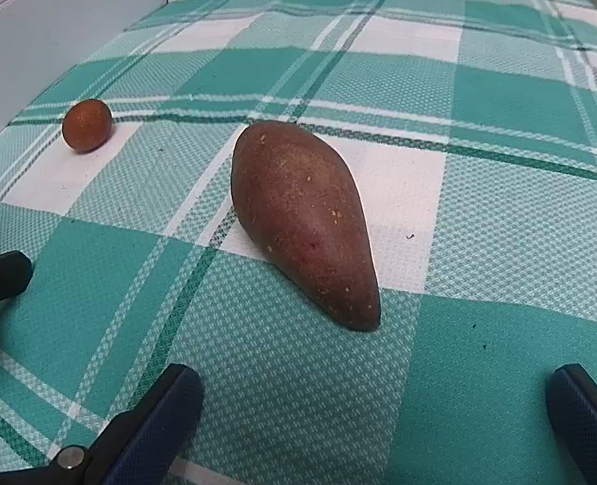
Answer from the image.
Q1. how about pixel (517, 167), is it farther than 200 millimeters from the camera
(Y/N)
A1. N

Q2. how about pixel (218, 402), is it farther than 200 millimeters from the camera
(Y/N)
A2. N

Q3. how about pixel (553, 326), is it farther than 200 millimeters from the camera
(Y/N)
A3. N

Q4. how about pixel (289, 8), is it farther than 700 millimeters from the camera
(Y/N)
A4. N

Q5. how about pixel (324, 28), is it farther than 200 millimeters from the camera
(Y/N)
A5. Y

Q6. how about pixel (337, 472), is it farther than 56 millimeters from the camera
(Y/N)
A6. Y

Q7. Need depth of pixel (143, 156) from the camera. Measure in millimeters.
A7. 198 millimeters

